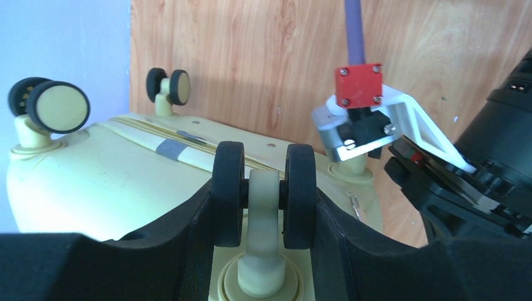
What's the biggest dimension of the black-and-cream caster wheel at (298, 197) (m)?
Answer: 0.05 m
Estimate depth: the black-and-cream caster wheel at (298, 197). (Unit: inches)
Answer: 4 in
